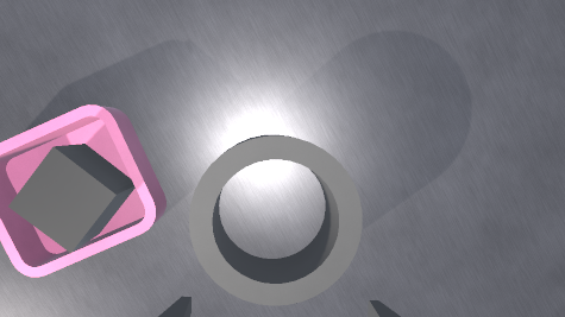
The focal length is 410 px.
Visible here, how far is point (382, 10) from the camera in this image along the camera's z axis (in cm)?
28.6

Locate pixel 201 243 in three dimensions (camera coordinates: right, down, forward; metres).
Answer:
(-0.049, 0.051, 0.241)

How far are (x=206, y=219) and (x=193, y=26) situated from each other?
132mm

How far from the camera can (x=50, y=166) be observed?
230 mm

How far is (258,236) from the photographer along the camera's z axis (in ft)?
0.956

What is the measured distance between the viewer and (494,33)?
0.293m

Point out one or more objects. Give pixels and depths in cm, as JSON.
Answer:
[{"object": "cube", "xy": [73, 195], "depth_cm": 23.3}, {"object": "tray", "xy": [25, 154], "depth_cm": 27.3}]

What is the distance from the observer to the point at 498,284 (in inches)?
12.07

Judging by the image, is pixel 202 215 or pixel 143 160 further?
pixel 143 160

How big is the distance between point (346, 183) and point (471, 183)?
11.1 centimetres

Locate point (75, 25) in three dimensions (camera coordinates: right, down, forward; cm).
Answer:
(-14.0, -9.0, 27.2)

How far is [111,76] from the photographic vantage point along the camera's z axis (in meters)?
0.276

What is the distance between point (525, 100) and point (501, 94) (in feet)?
0.057

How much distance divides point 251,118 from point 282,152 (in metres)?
0.056

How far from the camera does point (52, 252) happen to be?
0.279 metres

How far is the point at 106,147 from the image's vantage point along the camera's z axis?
276mm
